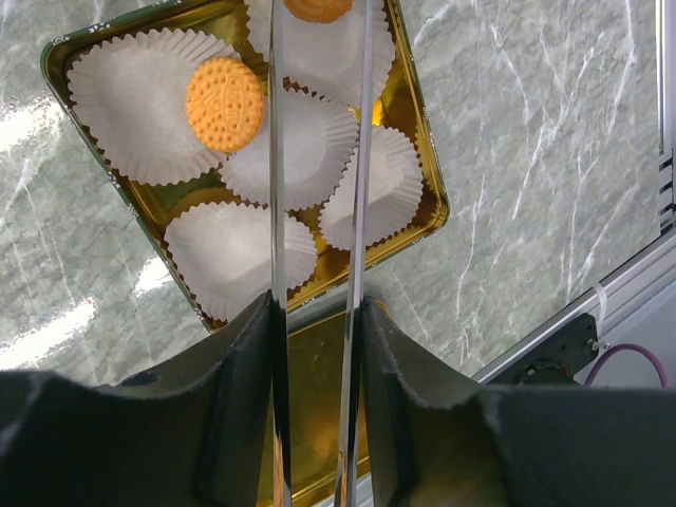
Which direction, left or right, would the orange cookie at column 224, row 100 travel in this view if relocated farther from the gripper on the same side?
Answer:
left
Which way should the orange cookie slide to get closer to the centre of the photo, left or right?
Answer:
right
